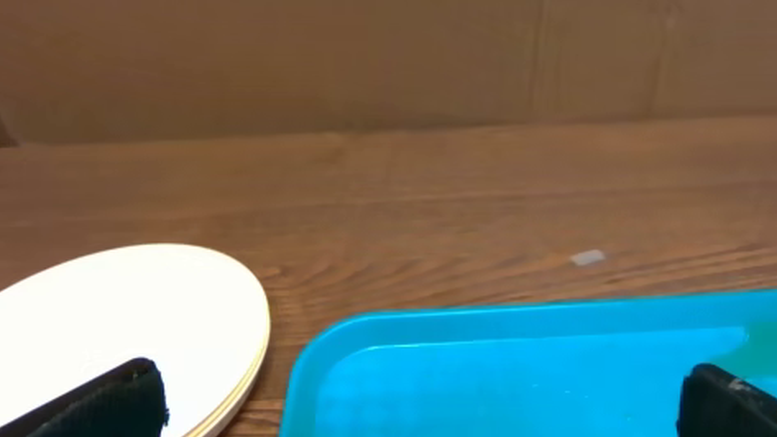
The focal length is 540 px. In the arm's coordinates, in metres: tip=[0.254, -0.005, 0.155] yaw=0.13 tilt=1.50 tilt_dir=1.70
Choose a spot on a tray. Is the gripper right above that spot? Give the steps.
Tray: at (506, 396)
Where the gripper would land: below the image
Offset right in the image ≈ 0.044 m
Offset up in the image ≈ 0.130 m
Image right, in the arm's axes = (cos(yaw), sin(yaw)) = (cos(0.13), sin(0.13)) = (0.992, 0.130)
Image up, in the arm's axes = (-sin(yaw), cos(yaw)) = (-0.130, 0.992)
Move = offset right × image right + offset up × image up = 0.044 × (0.992, 0.130) + 0.130 × (-0.130, 0.992) = (0.027, 0.135) m
Target = tip + move = (0.254, -0.005) + (0.027, 0.135) = (0.281, 0.130) m
Distance to move = √(0.027² + 0.135²) = 0.138 m
Lined up (within 0.02 m)? 0.138 ≥ 0.02, so no
